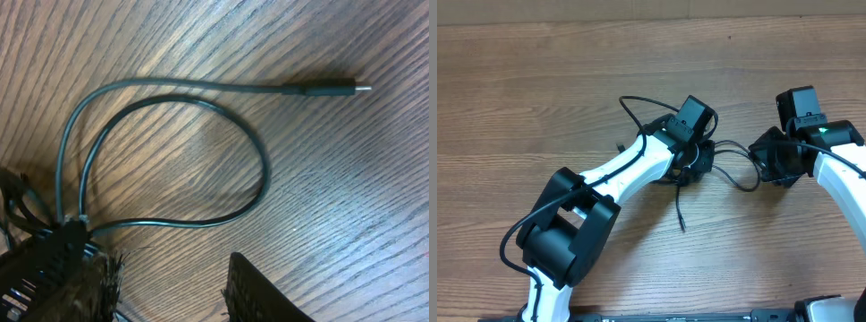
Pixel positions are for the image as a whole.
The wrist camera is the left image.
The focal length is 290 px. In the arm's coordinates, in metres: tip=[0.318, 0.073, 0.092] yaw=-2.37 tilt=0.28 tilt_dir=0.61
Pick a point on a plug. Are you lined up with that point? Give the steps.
Plug: at (332, 87)
Going straight down, the gripper lands at: (220, 157)
Offset right in the image ≈ 0.055 m
Offset up in the image ≈ 0.047 m
Image right, in the arm's axes = (cos(yaw), sin(yaw)) = (cos(-2.37), sin(-2.37)) = (-0.717, -0.697)
Image up, in the arm's axes = (-sin(yaw), cos(yaw)) = (0.697, -0.717)
Move = offset right × image right + offset up × image up = 0.055 × (-0.717, -0.697) + 0.047 × (0.697, -0.717) = (-0.007, -0.072) m
Target = tip + move = (0.318, 0.073) + (-0.007, -0.072) = (0.311, 0.001) m
Length of the move = √((-0.007)² + (-0.072)²) = 0.072 m
Lined up (within 0.02 m)? 0.072 ≥ 0.02, so no
